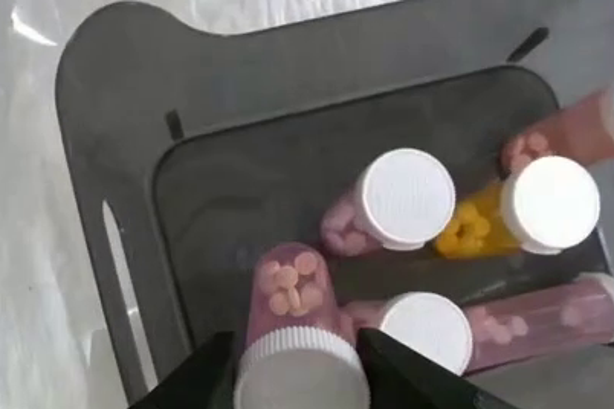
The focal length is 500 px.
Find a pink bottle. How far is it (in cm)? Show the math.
Position in the image: (575, 315)
Opposite edges: (539, 292), (553, 353)
Size in pixels = sqrt((553 - 539)**2 + (353 - 292)**2) = 63 px
Real size ~ 2.4 cm
Distance from the camera = focal length * real size / size in pixels = 500 * 2.4 / 63 = 19.0 cm
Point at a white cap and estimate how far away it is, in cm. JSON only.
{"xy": [303, 388], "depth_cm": 9.2}
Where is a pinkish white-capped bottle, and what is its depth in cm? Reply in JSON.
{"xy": [419, 318], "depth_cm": 13.1}
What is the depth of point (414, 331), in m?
0.130
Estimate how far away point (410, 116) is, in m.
0.198
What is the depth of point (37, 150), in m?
0.187
